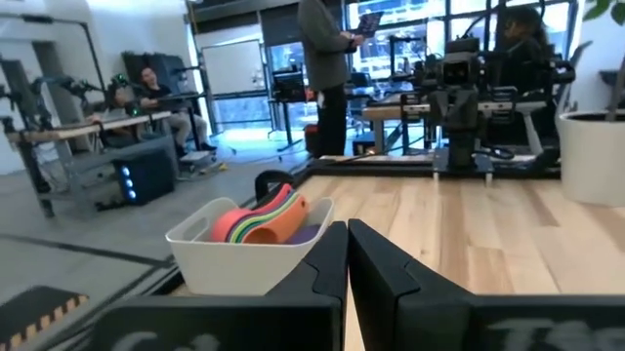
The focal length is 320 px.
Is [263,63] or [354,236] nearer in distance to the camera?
[354,236]

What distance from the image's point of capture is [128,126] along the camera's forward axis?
3.523 m

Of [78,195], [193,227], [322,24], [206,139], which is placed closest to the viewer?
[193,227]

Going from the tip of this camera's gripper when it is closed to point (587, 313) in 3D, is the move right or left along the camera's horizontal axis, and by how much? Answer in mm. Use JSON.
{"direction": "right", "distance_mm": 20}

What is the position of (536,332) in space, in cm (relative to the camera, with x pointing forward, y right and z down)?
(3.6, 2.6, 1.8)

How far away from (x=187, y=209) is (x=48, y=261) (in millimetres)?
1097

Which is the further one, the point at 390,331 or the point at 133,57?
the point at 133,57

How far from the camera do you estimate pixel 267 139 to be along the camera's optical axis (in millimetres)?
5362

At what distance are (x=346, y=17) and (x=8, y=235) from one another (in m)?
4.498

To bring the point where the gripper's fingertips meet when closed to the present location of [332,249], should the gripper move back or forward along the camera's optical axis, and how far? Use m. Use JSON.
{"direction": "back", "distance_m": 0.029}

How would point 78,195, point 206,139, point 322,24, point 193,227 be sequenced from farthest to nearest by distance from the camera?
1. point 206,139
2. point 78,195
3. point 322,24
4. point 193,227

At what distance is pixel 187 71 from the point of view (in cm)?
511.2

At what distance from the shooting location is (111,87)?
11.554 feet

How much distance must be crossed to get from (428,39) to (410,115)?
417.0cm

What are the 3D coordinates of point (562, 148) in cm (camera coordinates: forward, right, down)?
(55.4, 43.7, -5.3)

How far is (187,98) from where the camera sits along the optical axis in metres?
4.478

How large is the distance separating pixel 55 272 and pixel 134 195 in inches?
45.68

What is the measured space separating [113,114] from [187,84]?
6.111 feet

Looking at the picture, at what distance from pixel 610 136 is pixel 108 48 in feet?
17.305

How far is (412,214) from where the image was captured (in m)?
0.557

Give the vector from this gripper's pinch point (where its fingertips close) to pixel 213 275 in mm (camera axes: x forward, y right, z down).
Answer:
(265, -131, 96)

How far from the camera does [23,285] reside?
207.2 centimetres

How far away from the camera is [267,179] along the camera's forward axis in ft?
2.458

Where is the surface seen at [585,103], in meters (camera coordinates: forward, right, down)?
(3.660, 3.158, -0.876)

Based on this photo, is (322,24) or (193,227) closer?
(193,227)

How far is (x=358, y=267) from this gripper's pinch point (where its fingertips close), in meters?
0.025

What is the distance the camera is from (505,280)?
0.369 meters
